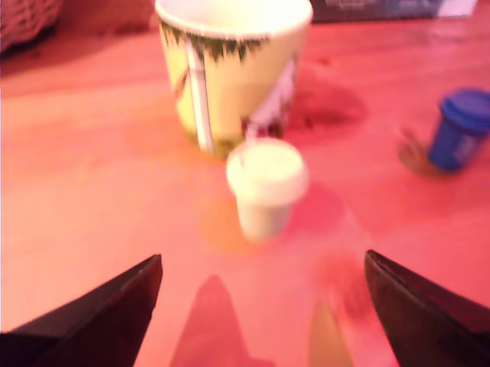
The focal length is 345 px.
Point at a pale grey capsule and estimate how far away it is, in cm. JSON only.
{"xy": [267, 185], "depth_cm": 14.4}
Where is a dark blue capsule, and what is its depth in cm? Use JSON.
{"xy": [459, 130], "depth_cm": 19.2}
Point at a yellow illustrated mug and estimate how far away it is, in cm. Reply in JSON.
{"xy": [234, 65], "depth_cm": 16.6}
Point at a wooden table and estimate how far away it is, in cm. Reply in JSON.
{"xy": [93, 191], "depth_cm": 19.3}
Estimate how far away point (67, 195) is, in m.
0.191
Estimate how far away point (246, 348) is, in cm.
13.8
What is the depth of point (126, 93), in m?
0.264
